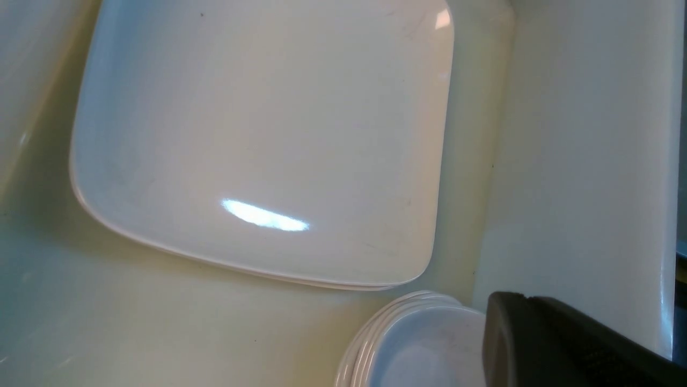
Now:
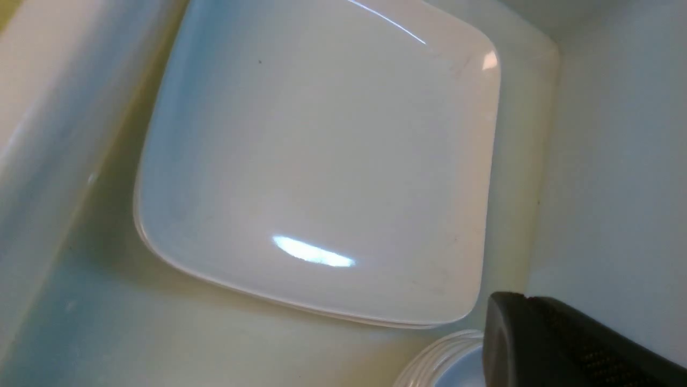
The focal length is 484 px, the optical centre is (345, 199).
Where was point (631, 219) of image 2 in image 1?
[578, 178]
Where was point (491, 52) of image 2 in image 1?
[444, 10]
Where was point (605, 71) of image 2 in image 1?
[557, 33]
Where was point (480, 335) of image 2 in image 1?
[431, 294]
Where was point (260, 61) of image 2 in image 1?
[204, 18]
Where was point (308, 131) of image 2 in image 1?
[258, 93]
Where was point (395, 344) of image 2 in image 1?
[349, 305]
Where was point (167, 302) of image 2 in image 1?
[112, 269]
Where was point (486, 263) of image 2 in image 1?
[440, 225]
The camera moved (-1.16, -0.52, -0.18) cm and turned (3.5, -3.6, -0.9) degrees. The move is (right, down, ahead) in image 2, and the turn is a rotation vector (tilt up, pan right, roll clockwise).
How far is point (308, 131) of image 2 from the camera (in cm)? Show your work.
Same point in image 1: (258, 93)
Lens distortion: small
Corrected for the turn = (258, 93) rotated by (-3.5, 3.6, 0.9) degrees = (291, 123)
Disparity in x = 291 − 308 = -17 px
Pixels from centre = 291 − 345 = -54 px
Depth = (focal length × move right − pixels from centre × move ahead) ÷ disparity = (484 × (-1.16) − (-54) × (-0.18)) ÷ (-17) = (-561.44 − 9.72) ÷ (-17) = -571.16 ÷ (-17) = 33.6 cm
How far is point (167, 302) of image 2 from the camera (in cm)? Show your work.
Same point in image 1: (112, 269)
Lens distortion: small
Corrected for the turn = (112, 269) rotated by (-3.5, 3.6, 0.9) degrees = (145, 294)
Disparity in x = 145 − 167 = -22 px
Pixels from centre = 145 − 345 = -200 px
Depth = (focal length × move right − pixels from centre × move ahead) ÷ disparity = (484 × (-1.16) − (-200) × (-0.18)) ÷ (-22) = (-561.44 − 36) ÷ (-22) = -597.44 ÷ (-22) = 27.2 cm
